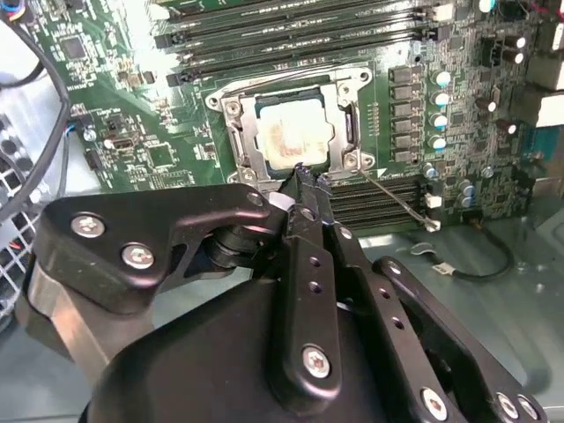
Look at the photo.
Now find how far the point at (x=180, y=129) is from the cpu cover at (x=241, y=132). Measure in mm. 41
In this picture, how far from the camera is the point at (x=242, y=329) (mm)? 70
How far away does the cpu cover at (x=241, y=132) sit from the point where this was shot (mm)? 223
